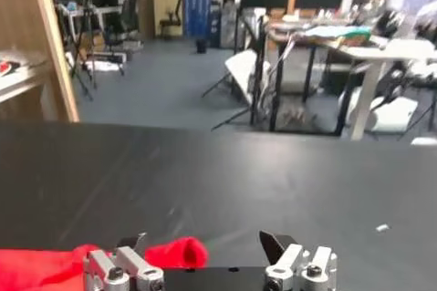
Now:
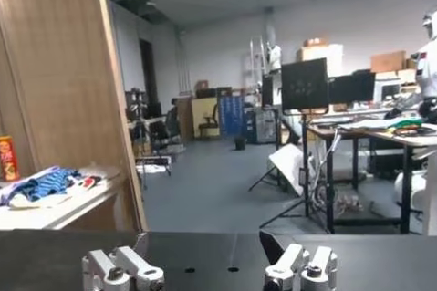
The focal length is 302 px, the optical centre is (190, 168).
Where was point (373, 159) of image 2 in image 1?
[327, 73]
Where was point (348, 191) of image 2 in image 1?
[296, 103]
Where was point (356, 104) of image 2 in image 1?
[322, 11]
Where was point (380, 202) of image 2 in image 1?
[323, 116]
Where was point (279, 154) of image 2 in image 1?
[236, 60]
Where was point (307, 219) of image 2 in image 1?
[252, 127]
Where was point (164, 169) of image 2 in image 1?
[117, 67]
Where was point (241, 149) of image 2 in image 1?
[202, 52]
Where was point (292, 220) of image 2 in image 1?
[237, 127]
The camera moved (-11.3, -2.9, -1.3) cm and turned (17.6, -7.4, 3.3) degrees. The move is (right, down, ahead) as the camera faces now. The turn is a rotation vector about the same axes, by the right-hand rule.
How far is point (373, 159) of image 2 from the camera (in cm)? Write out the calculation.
In image 1: (327, 73)
Lens distortion: small
Corrected for the turn = (327, 73) rotated by (-17.6, 7.4, -3.3) degrees = (365, 157)
Parallax in x = 365 - 373 = -8 px, too small to triangulate
Estimated depth ~ 349.6 cm
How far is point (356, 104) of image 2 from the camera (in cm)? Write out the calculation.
In image 1: (322, 11)
Lens distortion: small
Corrected for the turn = (322, 11) rotated by (-17.6, 7.4, -3.3) degrees = (348, 102)
Parallax in x = 348 - 356 = -8 px, too small to triangulate
Estimated depth ~ 370.5 cm
